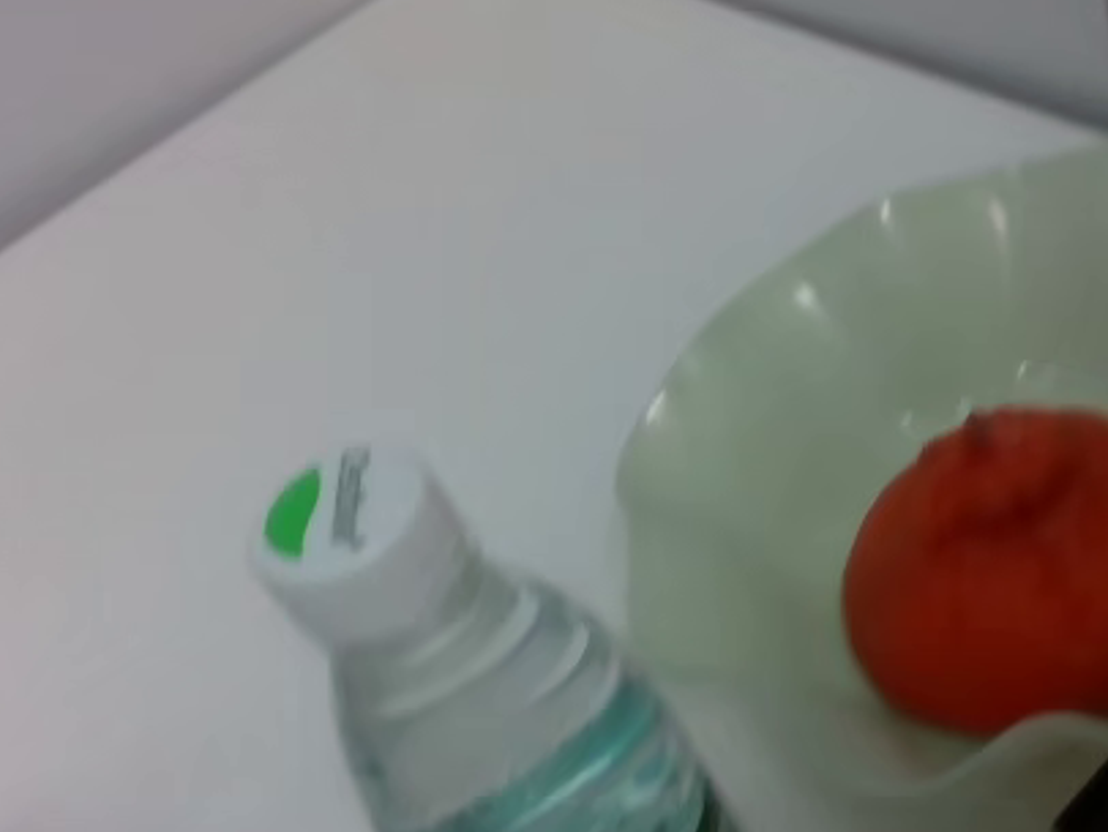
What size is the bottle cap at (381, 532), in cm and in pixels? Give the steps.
Actual size ≈ 3.1 cm
Edges: (282, 601), (441, 491)
Size in pixels = sqrt((441 - 282)^2 + (601 - 491)^2) = 193 px
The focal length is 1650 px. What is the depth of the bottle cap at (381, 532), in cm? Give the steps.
Depth = focal length * actual size / size in pixels = 1650 * 3.1 / 193 = 26.5 cm
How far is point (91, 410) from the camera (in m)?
0.65
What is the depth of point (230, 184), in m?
0.74
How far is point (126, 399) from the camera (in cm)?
64.3
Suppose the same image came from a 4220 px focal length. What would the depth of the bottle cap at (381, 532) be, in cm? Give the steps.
Depth = focal length * actual size / size in pixels = 4220 * 3.1 / 193 = 67.8 cm
